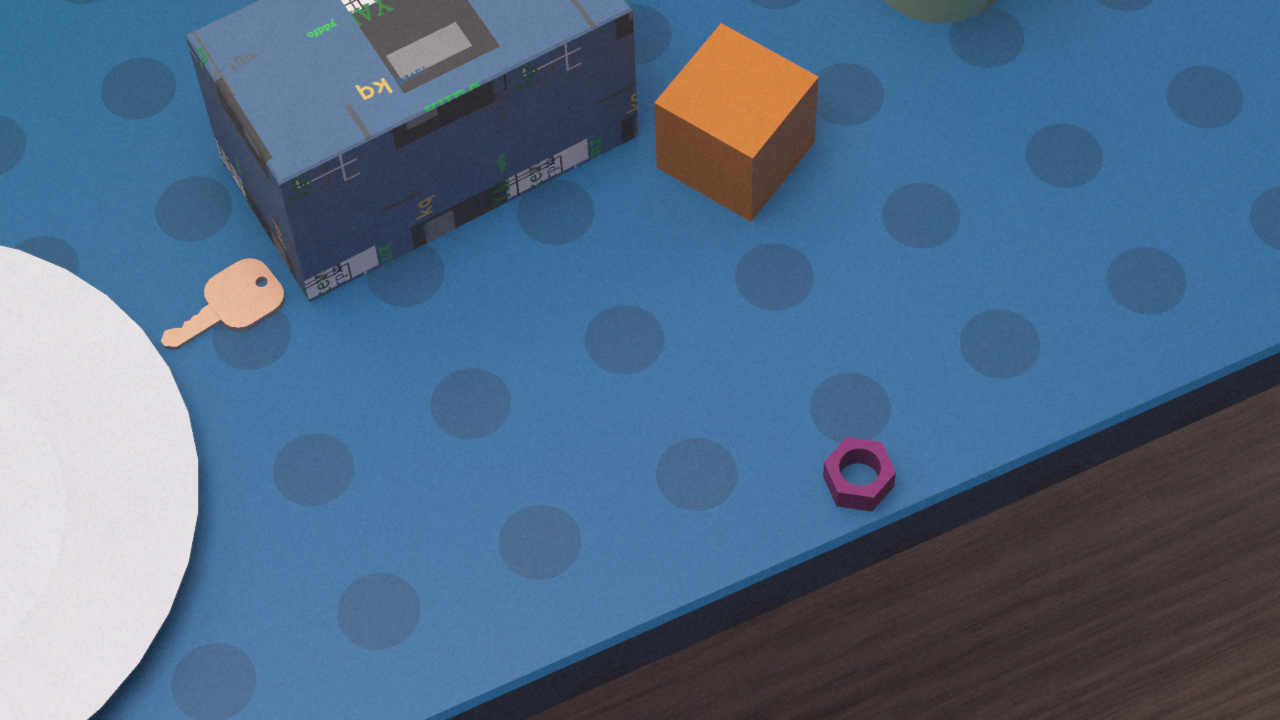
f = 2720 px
Question: In this picture, how far from the camera is the block at pixel (736, 122)?
Answer: 86.4 cm

Question: Any idea how far the key at pixel (232, 303) is from the nut at pixel (859, 455)?
Answer: 20.7 cm

Question: Identify whichever of the key at pixel (232, 303) and the spot at (842, 590) lies farther from the camera.
Answer: the spot at (842, 590)

Question: How far is the box at pixel (406, 115) away from the block at pixel (736, 122)?
Answer: 10.8 cm

Question: Depth reading at the spot at (841, 296)?
Answer: 87.5 cm

